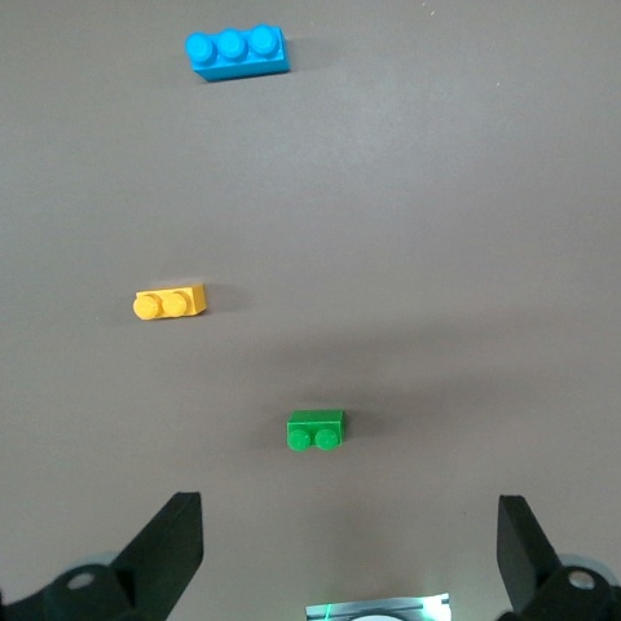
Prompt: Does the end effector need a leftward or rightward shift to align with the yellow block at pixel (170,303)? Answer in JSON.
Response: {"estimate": "left"}

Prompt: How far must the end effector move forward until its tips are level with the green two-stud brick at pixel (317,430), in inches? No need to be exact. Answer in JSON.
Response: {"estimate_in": 16}

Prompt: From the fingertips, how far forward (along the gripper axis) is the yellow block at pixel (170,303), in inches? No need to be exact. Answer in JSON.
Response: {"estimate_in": 15}

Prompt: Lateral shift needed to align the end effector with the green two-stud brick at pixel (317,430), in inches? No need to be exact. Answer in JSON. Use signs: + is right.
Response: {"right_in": -3}

